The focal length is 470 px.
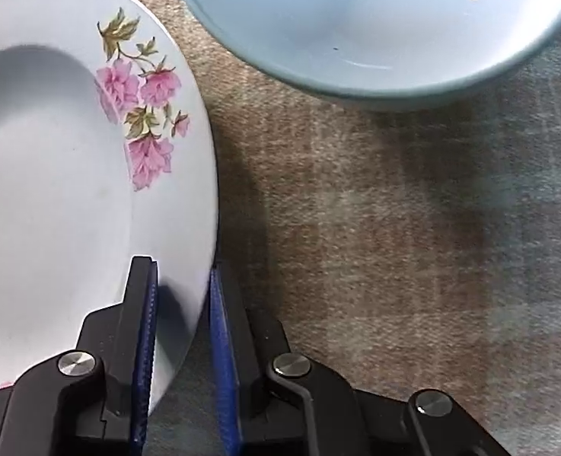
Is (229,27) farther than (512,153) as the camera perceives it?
No

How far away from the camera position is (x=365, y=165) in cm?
14.2

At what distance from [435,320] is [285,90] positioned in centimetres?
8.6

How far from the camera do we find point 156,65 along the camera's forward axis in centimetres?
13.0

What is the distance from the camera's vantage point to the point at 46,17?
5.74 inches

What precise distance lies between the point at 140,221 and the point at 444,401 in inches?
3.73

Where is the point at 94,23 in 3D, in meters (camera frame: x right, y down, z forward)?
(-0.061, -0.069, 0.138)

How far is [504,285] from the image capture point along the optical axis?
0.416 ft

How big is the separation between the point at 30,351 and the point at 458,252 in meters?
0.15

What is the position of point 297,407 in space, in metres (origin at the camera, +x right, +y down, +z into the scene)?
(0.004, 0.032, 0.079)

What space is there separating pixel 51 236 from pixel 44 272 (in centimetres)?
1.4

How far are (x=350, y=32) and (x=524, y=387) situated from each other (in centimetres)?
12.0

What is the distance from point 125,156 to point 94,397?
0.09 metres

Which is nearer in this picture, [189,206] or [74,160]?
[189,206]

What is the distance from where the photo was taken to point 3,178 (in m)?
0.17

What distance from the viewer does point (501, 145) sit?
0.429 feet

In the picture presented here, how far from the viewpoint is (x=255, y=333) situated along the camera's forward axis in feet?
0.31

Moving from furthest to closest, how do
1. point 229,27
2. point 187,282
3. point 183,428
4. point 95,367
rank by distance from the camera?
point 183,428, point 187,282, point 229,27, point 95,367

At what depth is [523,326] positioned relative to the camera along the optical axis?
4.88 inches

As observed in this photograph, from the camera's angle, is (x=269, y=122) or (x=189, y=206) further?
(x=269, y=122)

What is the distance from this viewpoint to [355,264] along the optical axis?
13.9 centimetres

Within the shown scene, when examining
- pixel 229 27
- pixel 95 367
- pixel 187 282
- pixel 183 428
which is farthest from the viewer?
pixel 183 428

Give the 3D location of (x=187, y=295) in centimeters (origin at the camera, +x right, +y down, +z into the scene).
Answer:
(-2.4, 1.8, 12.2)
